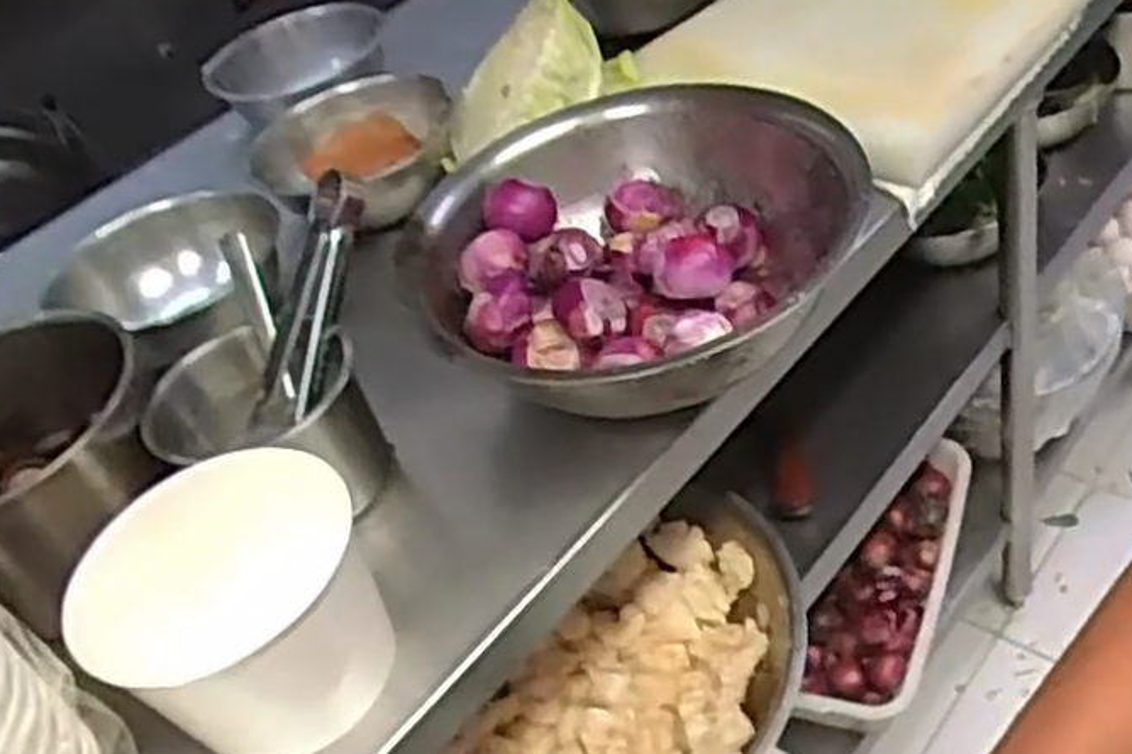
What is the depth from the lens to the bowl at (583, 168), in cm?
72.3
